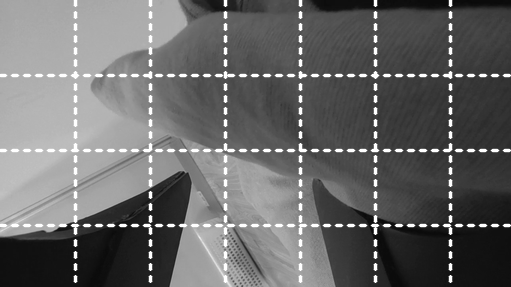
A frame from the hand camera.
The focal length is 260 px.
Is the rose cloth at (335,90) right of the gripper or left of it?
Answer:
Right
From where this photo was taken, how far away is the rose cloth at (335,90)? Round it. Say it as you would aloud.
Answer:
Six centimetres
